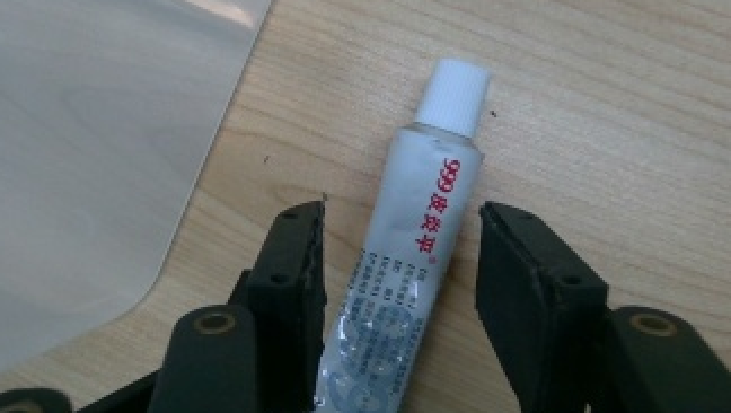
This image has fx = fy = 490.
Question: What's the distance to the tube seen at x=395, y=299 from the camera position?
1) 25.0 cm
2) 11.4 cm
Answer: 2

Question: For this image, determine the depth of the spot at pixel x=77, y=30.
1) 24.2 cm
2) 14.3 cm
3) 40.8 cm
Answer: 2

Question: Let me know the depth of the spot at pixel x=560, y=405.
1) 2.1 cm
2) 4.0 cm
3) 7.5 cm
Answer: 3

Question: The spot at pixel x=77, y=30 to the tube seen at x=395, y=299, how far?
1) 22.3 cm
2) 41.1 cm
3) 12.1 cm
Answer: 3

Question: Tell me how far it is between the spot at pixel x=560, y=405 and the spot at pixel x=445, y=134.
1) 6.4 cm
2) 11.7 cm
Answer: 1

